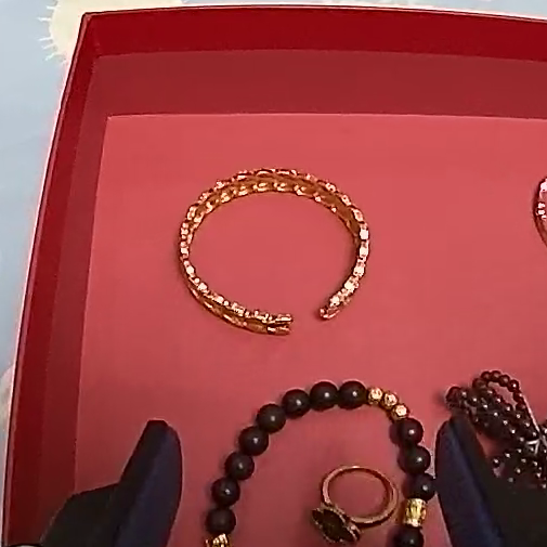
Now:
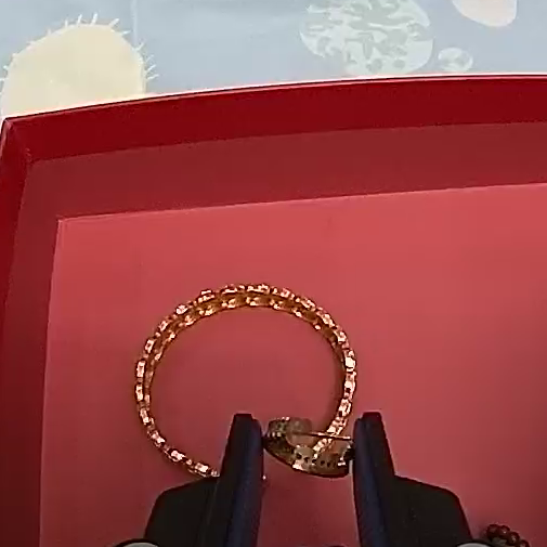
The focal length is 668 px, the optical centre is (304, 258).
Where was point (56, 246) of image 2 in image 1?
[105, 136]
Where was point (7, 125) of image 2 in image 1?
[86, 19]
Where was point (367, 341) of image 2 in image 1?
[376, 223]
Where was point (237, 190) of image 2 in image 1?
[268, 99]
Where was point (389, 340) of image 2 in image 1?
[395, 222]
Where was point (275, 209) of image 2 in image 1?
[298, 119]
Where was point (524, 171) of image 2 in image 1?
[507, 105]
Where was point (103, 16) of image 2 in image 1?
out of view
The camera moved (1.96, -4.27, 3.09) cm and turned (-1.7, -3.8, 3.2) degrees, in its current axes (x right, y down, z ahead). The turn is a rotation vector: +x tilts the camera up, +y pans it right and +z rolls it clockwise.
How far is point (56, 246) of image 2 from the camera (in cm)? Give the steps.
Same point in image 1: (105, 136)
Lens distortion: too large to triangulate
Estimated depth ~ 19.9 cm
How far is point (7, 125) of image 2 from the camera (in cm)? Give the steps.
Same point in image 1: (86, 19)
Lens distortion: too large to triangulate
Estimated depth ~ 16.5 cm
